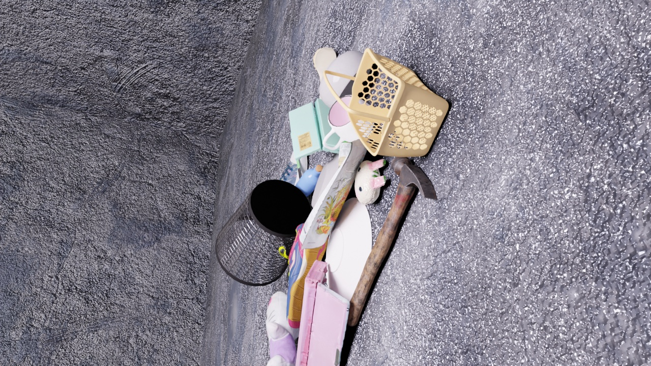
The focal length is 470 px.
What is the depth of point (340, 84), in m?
0.96
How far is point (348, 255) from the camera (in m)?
0.95
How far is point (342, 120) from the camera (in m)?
0.92
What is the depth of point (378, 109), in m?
0.69
